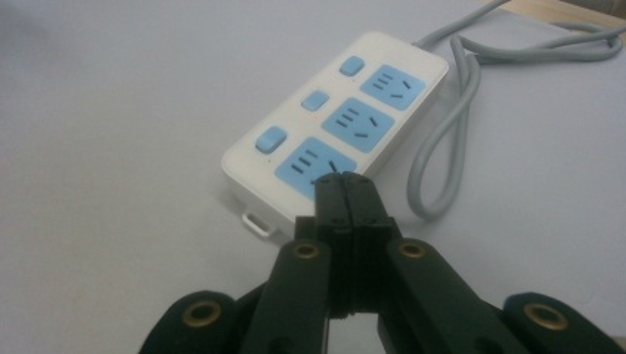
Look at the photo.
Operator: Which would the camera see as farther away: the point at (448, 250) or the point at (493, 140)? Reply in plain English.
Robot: Farther: the point at (493, 140)
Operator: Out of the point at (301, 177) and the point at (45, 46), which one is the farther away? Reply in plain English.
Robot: Farther: the point at (45, 46)
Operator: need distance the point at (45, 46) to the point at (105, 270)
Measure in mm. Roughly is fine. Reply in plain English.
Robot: Around 229 millimetres.
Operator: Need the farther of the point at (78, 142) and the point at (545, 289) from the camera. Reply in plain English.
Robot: The point at (78, 142) is deeper.
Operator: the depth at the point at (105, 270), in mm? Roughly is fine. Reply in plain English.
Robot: Estimated at 175 millimetres.
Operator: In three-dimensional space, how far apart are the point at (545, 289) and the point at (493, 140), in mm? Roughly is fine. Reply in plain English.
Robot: Straight line: 104 millimetres.
